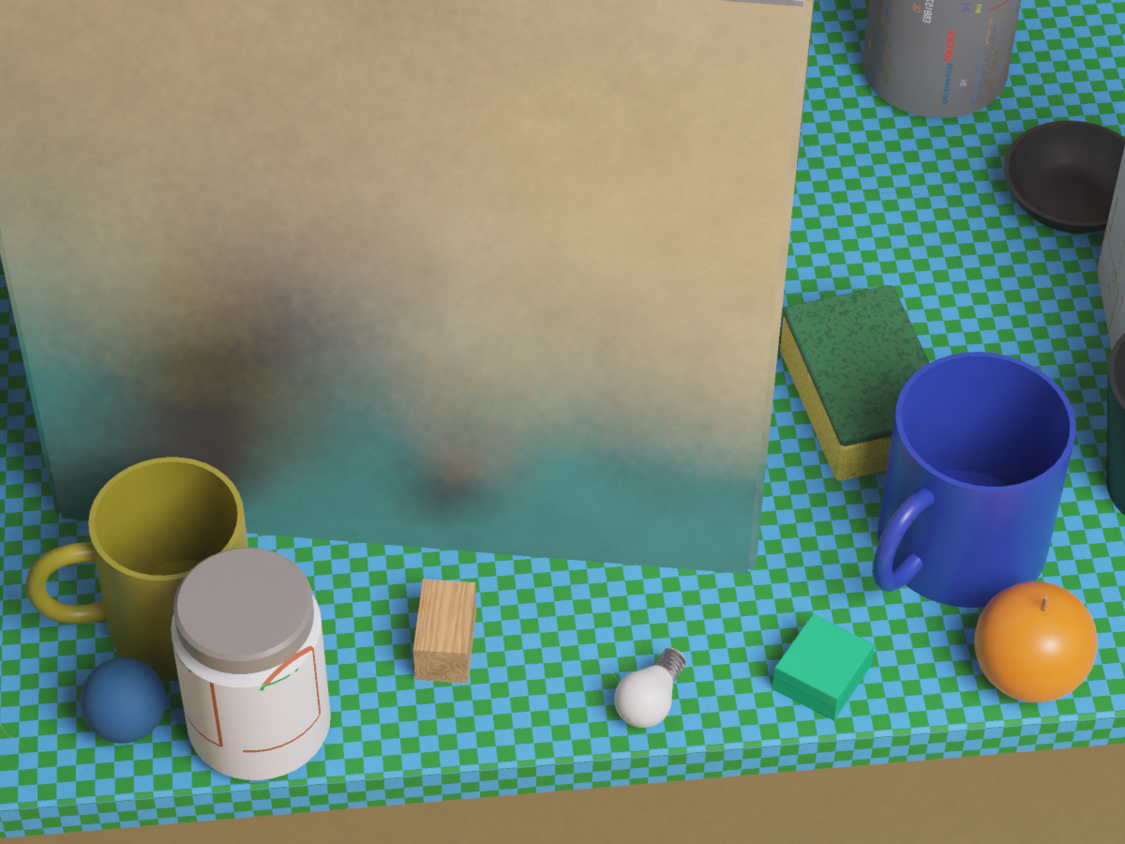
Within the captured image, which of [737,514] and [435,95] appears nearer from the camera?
[435,95]

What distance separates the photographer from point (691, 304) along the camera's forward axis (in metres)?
1.365

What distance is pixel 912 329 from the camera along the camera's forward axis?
62.48 inches

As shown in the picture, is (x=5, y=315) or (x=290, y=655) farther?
(x=5, y=315)

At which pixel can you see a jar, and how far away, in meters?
(250, 663), 1.364 meters

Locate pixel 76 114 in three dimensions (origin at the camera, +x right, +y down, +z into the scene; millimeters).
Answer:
(-220, -139, 1304)

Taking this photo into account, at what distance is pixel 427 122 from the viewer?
128.7cm

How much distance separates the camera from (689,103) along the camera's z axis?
49.68 inches

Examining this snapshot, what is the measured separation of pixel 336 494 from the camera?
150.8 centimetres

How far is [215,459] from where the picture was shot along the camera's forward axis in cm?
149.5

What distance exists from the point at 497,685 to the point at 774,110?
373 millimetres

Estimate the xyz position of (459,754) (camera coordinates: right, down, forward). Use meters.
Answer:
(-0.052, 0.168, 1.456)

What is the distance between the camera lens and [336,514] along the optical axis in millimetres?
1521

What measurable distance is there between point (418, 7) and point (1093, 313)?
0.562 m

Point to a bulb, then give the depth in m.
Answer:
(649,690), 1.447 m

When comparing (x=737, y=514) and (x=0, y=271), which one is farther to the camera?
(x=0, y=271)

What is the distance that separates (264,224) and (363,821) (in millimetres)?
896

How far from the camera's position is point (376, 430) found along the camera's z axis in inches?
57.59

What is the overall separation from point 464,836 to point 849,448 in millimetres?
709
